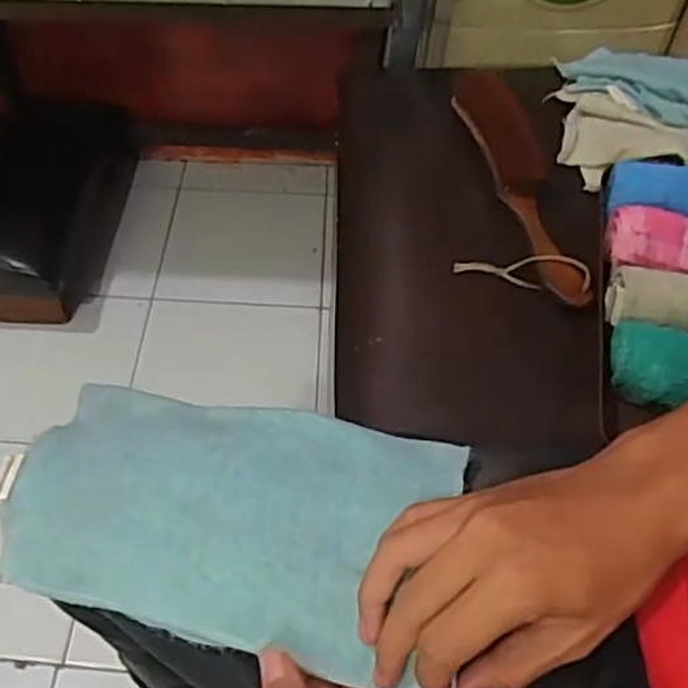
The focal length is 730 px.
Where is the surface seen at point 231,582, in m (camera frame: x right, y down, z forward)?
(-0.060, 0.123, 0.383)

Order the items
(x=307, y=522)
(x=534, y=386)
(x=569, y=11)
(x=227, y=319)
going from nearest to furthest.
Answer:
(x=307, y=522) < (x=534, y=386) < (x=569, y=11) < (x=227, y=319)

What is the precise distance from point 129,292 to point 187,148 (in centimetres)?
39.9

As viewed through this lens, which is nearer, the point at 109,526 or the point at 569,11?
the point at 109,526

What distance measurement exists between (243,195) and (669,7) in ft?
2.72

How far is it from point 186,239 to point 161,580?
3.634 feet

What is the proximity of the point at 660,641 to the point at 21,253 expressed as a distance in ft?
6.66

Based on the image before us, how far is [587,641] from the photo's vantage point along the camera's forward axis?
325 millimetres

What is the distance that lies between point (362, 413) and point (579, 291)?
0.621 ft

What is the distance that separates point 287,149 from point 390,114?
2.513 ft

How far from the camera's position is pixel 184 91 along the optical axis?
55.85 inches

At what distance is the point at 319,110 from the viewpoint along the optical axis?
1521mm

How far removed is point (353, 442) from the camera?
410 mm

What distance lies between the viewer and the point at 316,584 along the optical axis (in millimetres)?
371

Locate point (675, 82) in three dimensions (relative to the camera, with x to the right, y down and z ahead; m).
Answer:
(0.298, -0.241, 0.689)

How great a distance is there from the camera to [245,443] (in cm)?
42.3

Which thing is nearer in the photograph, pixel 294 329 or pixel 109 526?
pixel 109 526

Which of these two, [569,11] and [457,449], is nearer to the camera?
[457,449]

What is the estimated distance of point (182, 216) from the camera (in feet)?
4.81

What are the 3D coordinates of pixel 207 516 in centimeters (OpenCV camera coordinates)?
(-7.6, 9.3, 39.6)

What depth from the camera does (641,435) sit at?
0.35 m

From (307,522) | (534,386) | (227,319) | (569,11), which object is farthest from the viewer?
(227,319)

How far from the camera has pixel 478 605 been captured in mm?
304
